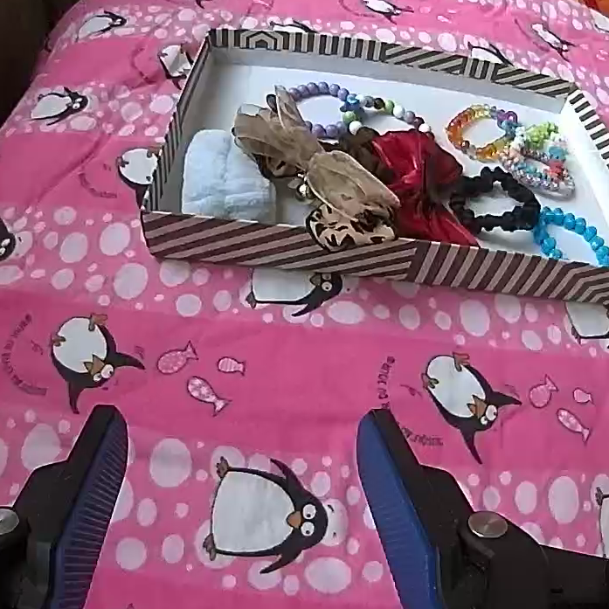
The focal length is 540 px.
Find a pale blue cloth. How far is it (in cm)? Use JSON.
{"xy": [224, 185], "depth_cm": 27.6}
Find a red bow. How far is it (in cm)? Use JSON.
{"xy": [423, 173], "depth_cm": 31.1}
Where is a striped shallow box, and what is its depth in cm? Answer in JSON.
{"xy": [170, 232], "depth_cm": 28.2}
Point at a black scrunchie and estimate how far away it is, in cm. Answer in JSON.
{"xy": [520, 217], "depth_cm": 29.9}
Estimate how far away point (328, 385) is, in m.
0.255
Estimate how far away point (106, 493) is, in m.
0.100
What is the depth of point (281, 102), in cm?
31.2
